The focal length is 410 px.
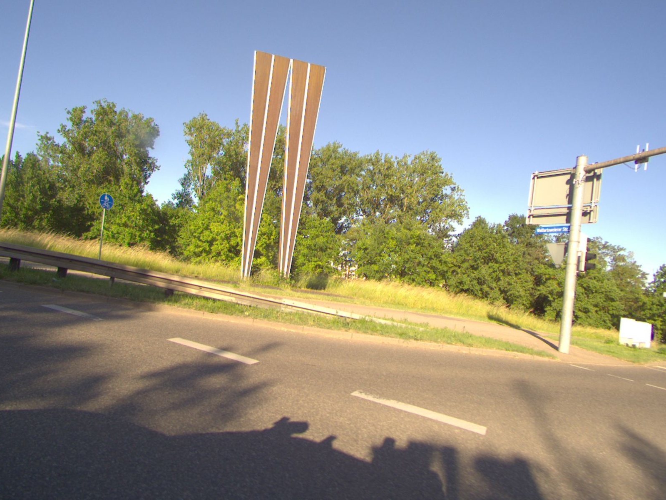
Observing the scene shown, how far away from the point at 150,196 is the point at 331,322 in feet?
178

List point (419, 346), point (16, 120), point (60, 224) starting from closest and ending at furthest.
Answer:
point (419, 346)
point (16, 120)
point (60, 224)

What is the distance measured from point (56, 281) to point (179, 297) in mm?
2613

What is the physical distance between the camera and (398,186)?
7217cm

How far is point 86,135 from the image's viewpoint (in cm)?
6331

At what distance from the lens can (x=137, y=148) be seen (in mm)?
67452

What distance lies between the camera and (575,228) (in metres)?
12.0

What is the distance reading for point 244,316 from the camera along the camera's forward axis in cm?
837

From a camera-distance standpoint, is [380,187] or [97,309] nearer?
[97,309]

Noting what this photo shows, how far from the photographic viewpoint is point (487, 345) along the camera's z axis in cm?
970

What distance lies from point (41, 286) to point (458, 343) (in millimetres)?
9006

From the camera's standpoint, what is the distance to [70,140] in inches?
2633

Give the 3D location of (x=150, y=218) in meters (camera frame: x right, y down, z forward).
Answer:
(-24.86, -4.15, 55.56)

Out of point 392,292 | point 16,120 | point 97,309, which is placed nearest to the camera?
point 97,309

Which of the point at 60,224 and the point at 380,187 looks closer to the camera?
the point at 60,224

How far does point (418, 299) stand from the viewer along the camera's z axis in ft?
63.8

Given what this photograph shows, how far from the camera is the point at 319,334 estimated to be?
8.17 m

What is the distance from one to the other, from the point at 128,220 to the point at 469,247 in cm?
4743

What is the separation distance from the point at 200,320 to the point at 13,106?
925cm

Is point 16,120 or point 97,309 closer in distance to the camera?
point 97,309

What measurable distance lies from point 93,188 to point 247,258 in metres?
48.8

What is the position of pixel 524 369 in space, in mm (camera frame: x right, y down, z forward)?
(3806, 2283, 8187)

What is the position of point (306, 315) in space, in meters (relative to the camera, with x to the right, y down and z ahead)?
(-0.60, 1.45, 9.41)
